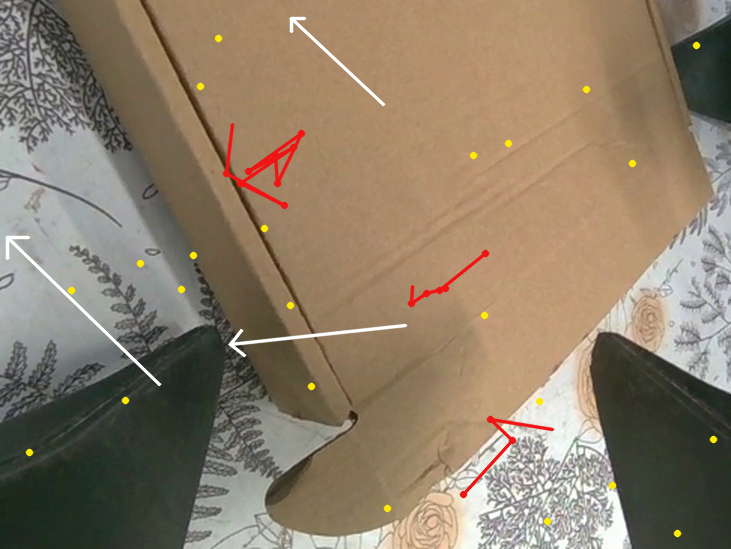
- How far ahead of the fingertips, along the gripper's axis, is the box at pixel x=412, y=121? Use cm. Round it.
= 5
